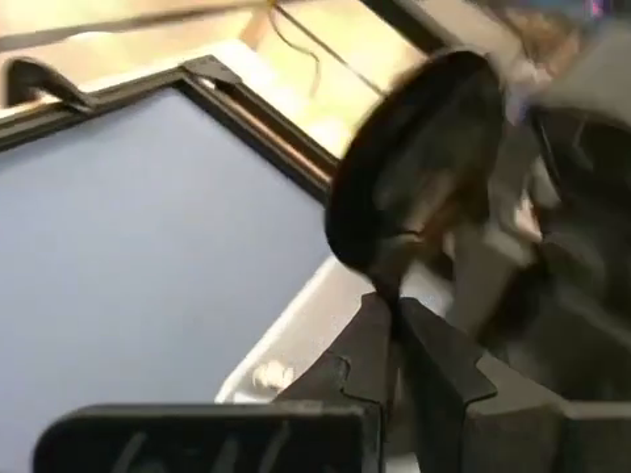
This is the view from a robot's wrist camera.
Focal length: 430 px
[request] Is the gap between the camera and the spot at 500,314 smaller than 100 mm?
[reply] Nope.
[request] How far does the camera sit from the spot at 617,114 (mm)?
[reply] 101 mm from the camera.
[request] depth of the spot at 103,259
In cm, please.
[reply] Looks like 36.4 cm.
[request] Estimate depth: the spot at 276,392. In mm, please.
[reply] About 353 mm.
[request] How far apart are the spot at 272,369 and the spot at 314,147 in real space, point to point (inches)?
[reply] Looks like 11.7 in.
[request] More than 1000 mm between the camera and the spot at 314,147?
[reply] Nope.
